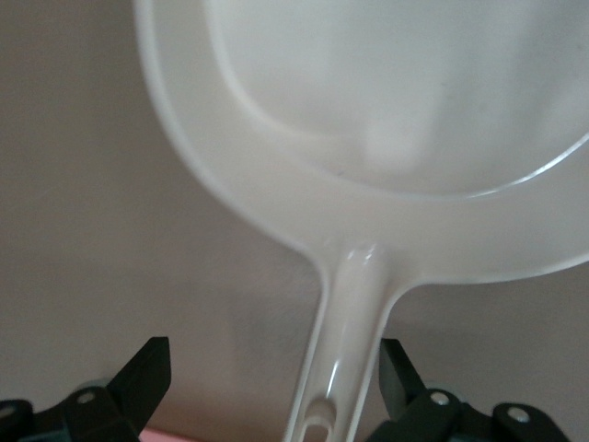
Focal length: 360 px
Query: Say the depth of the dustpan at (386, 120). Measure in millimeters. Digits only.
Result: 184
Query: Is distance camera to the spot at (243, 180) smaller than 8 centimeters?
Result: no
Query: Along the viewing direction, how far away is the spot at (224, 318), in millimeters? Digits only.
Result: 257
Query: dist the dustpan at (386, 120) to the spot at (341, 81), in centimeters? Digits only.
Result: 3.0
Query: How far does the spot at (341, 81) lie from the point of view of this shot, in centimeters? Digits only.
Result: 17.9
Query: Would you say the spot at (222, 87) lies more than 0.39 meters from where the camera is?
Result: no
